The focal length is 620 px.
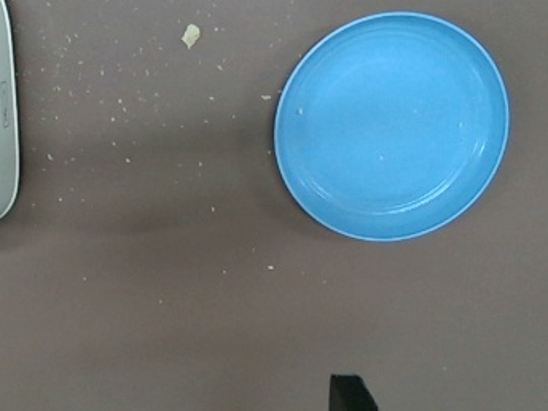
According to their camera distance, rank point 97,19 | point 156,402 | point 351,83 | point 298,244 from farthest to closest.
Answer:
point 156,402 > point 298,244 > point 351,83 > point 97,19

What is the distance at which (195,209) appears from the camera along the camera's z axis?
0.565 metres

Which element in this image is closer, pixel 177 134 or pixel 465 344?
pixel 177 134

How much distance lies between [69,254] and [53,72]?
6.71 inches

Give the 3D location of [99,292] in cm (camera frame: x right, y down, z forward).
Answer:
(-16.7, 8.3, 58.1)

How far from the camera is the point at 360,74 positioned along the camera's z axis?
0.537 m

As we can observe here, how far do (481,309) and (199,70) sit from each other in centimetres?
35.4

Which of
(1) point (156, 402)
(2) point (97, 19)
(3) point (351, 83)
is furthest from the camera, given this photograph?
(1) point (156, 402)

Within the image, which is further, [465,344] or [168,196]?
[465,344]

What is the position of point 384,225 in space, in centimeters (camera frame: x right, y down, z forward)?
(9.7, 1.7, 57.7)

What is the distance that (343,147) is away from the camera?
0.556 metres

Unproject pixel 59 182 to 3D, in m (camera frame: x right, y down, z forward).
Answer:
(-0.194, -0.020, 0.541)

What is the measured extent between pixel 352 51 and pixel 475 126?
0.127 m

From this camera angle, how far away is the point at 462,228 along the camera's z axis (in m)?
0.601

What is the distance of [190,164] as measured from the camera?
55.0cm

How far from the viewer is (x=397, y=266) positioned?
23.87 inches

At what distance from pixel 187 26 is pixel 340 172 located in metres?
0.187

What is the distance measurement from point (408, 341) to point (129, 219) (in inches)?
11.64

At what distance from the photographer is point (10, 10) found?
1.595 feet

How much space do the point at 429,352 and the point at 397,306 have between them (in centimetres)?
6.1

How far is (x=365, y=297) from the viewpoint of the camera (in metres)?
0.613

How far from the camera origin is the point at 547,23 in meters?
0.547

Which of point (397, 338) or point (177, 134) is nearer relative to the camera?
point (177, 134)
